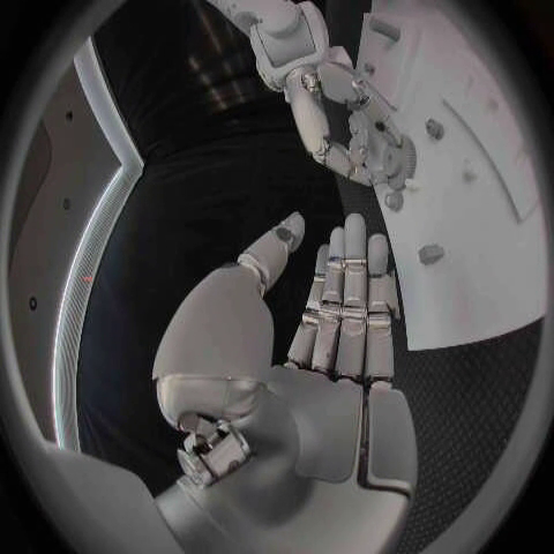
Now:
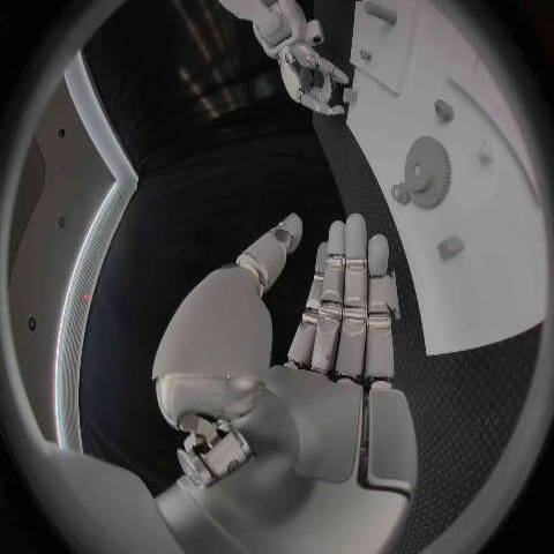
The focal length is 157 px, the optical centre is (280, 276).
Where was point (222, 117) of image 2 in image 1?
[230, 109]
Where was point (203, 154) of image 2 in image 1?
[210, 144]
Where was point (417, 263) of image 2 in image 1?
[403, 266]
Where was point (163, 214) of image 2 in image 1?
[167, 201]
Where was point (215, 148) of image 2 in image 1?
[222, 140]
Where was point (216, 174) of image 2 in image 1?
[222, 166]
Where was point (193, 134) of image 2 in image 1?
[200, 124]
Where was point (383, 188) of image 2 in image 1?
[378, 195]
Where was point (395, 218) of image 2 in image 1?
[386, 224]
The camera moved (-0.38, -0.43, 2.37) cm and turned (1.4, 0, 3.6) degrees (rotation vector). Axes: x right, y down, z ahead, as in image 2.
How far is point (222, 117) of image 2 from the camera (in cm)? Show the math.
In image 1: (230, 109)
Lens distortion: too large to triangulate
Depth by eye ≈ 98.2 cm
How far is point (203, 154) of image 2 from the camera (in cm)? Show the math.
In image 1: (210, 144)
Lens distortion: too large to triangulate
Depth by eye ≈ 111.5 cm
